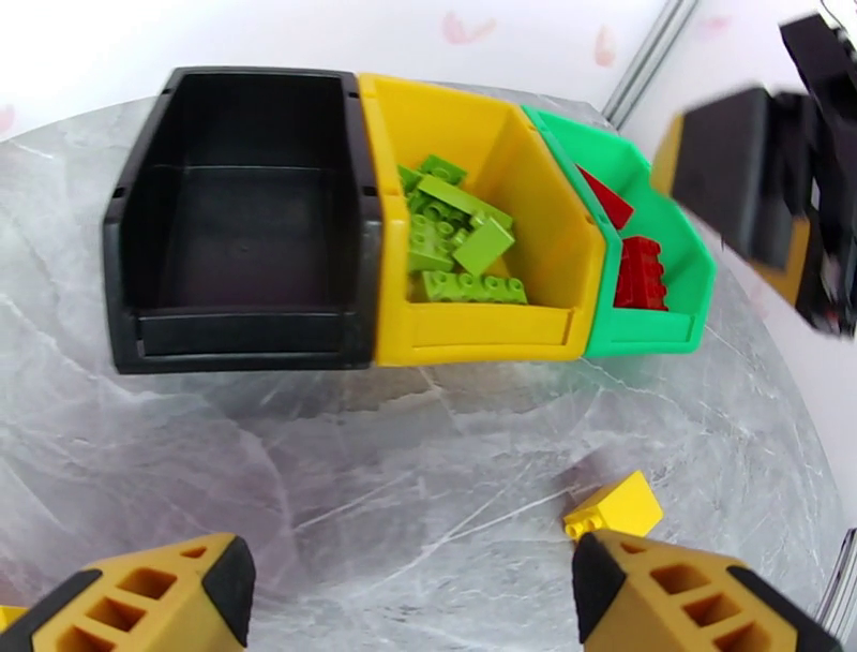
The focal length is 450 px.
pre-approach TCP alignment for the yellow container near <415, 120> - 0.1 cm left / 8.5 cm up
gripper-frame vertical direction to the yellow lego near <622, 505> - down
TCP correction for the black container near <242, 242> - 10.3 cm left / 1.9 cm up
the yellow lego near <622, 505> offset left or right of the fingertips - 10.2 cm right
